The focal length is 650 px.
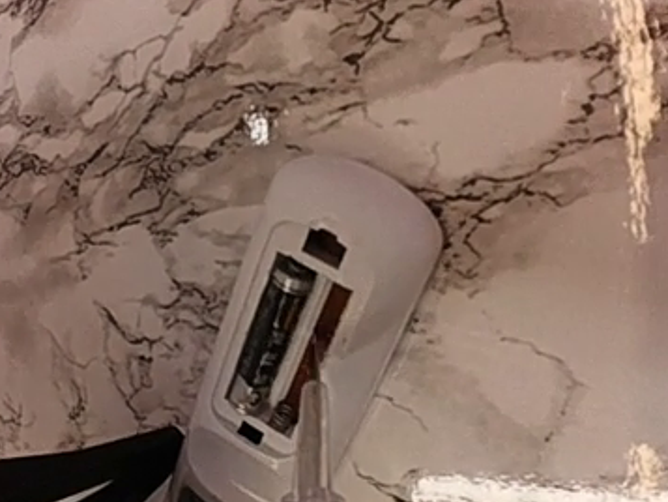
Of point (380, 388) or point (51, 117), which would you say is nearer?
point (380, 388)

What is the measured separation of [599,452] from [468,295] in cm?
5.1

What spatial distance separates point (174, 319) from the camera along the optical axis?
20.7 cm

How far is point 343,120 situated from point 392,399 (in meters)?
0.075

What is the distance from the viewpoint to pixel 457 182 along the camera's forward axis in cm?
15.4

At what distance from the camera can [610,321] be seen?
139mm

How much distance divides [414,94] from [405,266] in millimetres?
43

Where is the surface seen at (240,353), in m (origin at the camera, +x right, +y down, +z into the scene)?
(-0.024, 0.027, 0.166)

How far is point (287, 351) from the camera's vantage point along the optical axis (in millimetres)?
159

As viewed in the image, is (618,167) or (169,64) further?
(169,64)

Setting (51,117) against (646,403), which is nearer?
(646,403)

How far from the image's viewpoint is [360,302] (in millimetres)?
150

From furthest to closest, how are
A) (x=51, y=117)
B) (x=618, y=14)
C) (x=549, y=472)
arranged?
(x=51, y=117) > (x=549, y=472) > (x=618, y=14)

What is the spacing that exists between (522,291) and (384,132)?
5.2 centimetres

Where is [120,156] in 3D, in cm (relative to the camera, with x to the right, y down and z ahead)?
(-7.2, -3.3, 21.1)

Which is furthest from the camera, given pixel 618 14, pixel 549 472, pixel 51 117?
pixel 51 117

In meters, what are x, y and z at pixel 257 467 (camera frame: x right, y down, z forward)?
(-0.020, 0.058, 0.167)

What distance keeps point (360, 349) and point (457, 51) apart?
7.6cm

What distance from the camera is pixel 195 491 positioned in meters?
0.178

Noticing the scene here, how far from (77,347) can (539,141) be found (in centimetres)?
18.6

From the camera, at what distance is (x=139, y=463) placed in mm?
186

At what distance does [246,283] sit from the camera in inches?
6.46

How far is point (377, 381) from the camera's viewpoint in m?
0.162
